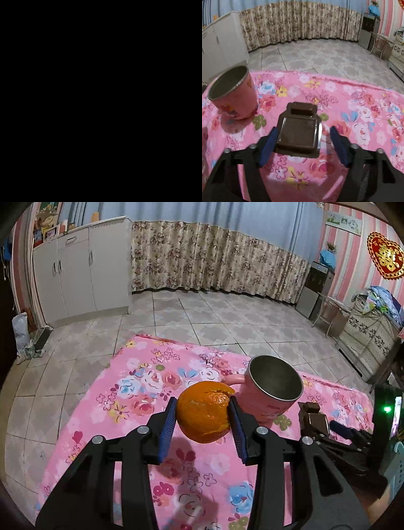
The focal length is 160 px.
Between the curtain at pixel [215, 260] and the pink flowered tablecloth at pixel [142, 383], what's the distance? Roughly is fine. That's roughly 2.0 m.
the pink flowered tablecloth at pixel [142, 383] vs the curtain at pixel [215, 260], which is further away Farther: the curtain
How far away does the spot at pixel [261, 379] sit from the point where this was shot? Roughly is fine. 0.2 m from the camera.
